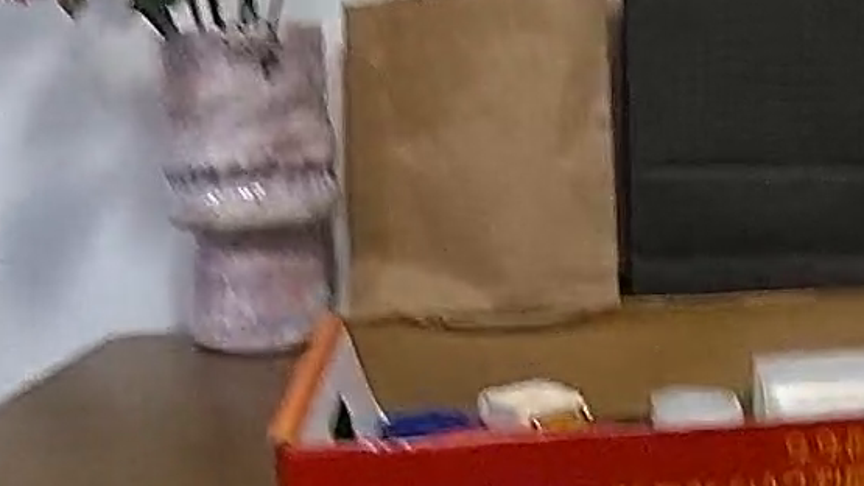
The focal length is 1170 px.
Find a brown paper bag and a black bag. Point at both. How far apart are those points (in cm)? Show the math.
Brown paper bag: at (474, 94), depth ≈ 83.9 cm
Black bag: at (794, 86), depth ≈ 78.0 cm
Gap in the image plane ≈ 22.5 cm
Depth gap = 83.9 − 78.0 = 5.9 cm
Distance = √(gap in the image plane² + depth gap²) = √(22.5² + 5.9²) = 23.3 cm
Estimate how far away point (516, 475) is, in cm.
39.7
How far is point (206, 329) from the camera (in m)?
0.843
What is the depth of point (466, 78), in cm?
83.9
